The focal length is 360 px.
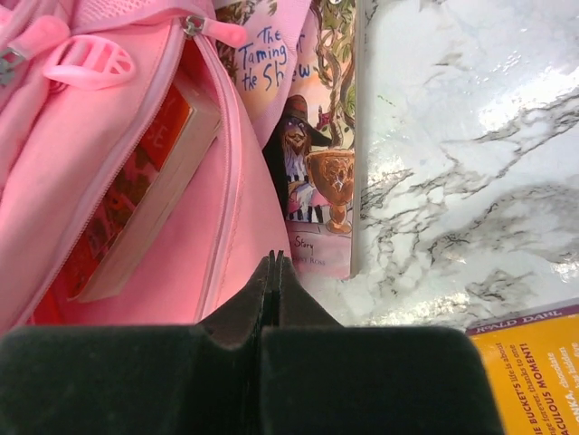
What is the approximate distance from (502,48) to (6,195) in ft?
0.85

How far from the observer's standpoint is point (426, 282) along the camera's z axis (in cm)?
22.8

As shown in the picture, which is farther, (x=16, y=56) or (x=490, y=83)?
(x=490, y=83)

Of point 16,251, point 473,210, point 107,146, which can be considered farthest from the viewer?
point 473,210

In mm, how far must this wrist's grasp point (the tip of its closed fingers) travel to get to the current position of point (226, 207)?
74

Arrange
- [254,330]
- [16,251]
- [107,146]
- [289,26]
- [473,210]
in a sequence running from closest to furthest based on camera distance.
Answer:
[254,330] → [16,251] → [107,146] → [473,210] → [289,26]

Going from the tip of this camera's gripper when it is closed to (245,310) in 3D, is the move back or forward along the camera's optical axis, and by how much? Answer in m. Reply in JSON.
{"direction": "back", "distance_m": 0.059}

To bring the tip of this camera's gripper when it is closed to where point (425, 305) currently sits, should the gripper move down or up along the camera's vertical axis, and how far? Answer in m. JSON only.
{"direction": "down", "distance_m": 0.037}

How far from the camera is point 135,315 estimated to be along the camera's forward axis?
268 mm

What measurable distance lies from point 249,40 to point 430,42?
0.12m

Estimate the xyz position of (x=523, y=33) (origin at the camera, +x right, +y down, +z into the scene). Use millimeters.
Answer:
(123, -98, 186)

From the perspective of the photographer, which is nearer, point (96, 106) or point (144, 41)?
point (96, 106)

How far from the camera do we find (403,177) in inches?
8.92

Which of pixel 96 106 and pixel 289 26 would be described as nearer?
pixel 96 106

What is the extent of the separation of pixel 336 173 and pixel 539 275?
13.2cm

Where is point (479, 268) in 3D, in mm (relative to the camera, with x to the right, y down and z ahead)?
(113, 29, 211)

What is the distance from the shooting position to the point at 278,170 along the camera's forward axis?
266 mm

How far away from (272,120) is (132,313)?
0.18 meters

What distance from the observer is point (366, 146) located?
0.24 m

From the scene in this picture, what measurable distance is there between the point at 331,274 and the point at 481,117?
0.14 meters

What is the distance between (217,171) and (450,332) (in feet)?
0.74

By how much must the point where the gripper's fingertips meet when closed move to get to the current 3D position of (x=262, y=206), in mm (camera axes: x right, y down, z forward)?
(-12, -28, 74)

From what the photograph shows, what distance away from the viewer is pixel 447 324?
0.739ft

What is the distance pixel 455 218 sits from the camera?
21.5 cm

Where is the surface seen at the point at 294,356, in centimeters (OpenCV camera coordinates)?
(0.0, 1.3, 3.2)

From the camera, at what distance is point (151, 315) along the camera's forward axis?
0.854 ft

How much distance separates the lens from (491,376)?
0.20 meters
